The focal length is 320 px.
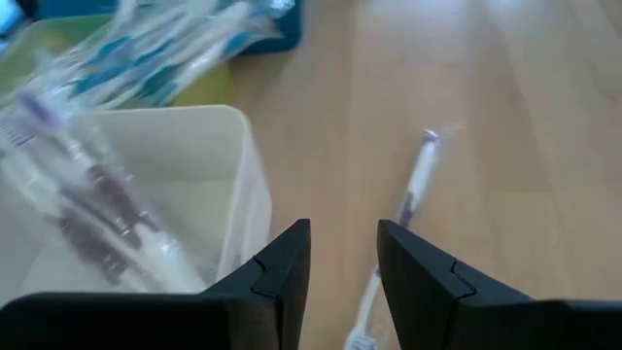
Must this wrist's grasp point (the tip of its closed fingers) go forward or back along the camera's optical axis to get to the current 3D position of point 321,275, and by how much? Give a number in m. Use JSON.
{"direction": "forward", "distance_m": 0.097}

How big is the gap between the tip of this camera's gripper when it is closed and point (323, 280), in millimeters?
106

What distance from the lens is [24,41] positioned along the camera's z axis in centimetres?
28.6

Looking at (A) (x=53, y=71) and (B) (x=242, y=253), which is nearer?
(B) (x=242, y=253)

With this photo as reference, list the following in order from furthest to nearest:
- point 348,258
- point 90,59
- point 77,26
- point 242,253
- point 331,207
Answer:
point 77,26 → point 90,59 → point 331,207 → point 348,258 → point 242,253

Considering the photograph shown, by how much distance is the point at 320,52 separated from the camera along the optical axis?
319 millimetres

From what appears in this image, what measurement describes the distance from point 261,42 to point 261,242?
21.0 cm

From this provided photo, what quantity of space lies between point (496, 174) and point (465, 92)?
3.23 inches

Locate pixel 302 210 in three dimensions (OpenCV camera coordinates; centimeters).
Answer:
(-0.8, 2.4, 23.2)

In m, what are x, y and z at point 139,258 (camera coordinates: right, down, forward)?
(-0.095, 0.043, 0.170)

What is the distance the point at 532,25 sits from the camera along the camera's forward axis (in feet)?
0.977

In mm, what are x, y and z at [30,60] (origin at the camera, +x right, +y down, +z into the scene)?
(-262, -109, 288)

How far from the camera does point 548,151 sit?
0.754 ft

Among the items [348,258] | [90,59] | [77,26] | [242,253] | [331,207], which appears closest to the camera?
[242,253]

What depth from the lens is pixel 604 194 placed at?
0.684ft

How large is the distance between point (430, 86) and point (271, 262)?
0.254 m

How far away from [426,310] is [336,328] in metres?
0.135

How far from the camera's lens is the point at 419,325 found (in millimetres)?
73

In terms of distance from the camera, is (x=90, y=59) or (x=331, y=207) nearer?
(x=331, y=207)

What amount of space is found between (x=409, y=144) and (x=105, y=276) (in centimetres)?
22.6

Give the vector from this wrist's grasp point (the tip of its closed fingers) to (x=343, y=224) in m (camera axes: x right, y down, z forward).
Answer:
(0.011, 0.013, 0.113)

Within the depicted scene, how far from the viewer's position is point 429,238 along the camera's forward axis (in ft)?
0.687

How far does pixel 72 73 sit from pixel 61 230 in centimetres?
13.8

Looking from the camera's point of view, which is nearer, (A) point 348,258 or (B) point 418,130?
(A) point 348,258

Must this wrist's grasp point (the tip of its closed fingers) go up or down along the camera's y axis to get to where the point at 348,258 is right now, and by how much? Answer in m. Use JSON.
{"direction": "down", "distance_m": 0.034}

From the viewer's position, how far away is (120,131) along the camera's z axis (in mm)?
203

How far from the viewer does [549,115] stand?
0.804 ft
